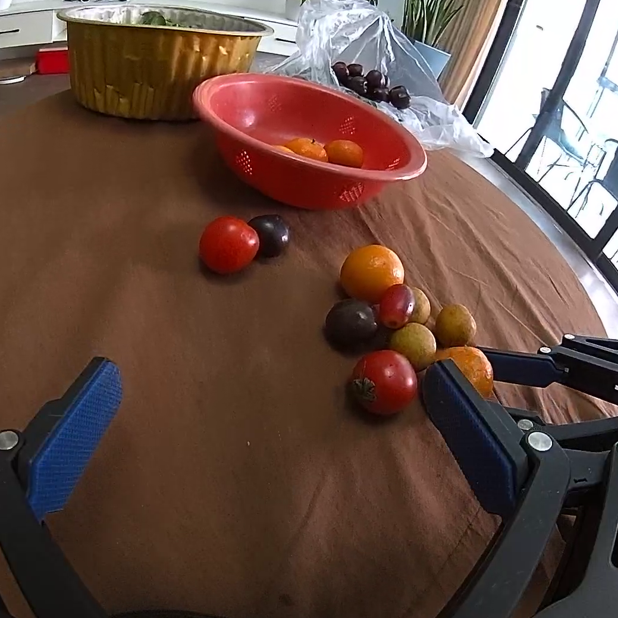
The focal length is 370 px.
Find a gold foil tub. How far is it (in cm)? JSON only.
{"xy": [129, 68], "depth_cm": 28.4}
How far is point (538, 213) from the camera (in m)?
1.81
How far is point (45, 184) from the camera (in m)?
0.23
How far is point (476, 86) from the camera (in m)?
2.18
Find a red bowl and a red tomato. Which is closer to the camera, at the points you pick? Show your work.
Red bowl: at (254, 113), depth ≈ 34.1 cm
Red tomato: at (228, 245), depth ≈ 19.5 cm
Depths: 19.5 < 34.1
Closer to the camera: red tomato
